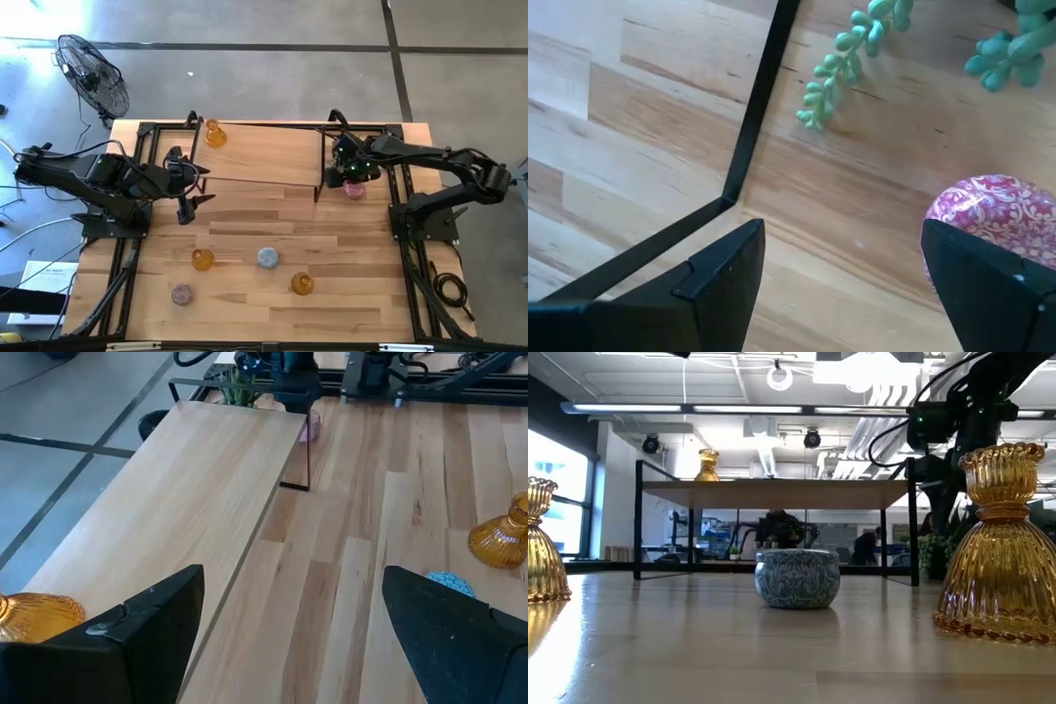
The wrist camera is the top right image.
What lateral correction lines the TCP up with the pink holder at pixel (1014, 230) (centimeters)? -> right by 6.3
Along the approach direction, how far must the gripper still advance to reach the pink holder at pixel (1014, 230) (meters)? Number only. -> 0.008
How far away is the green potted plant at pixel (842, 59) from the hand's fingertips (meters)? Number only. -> 0.085
